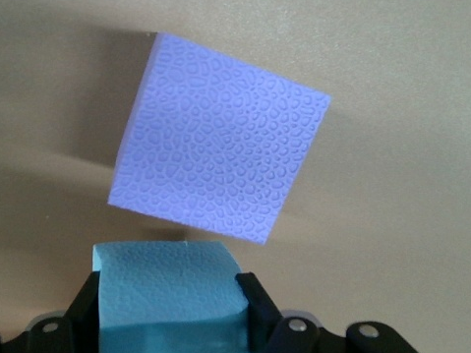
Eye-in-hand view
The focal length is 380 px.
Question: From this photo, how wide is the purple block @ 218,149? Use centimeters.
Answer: 5.8 centimeters

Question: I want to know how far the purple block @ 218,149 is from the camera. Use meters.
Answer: 0.120 meters

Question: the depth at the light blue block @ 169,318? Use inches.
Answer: 4.8 inches

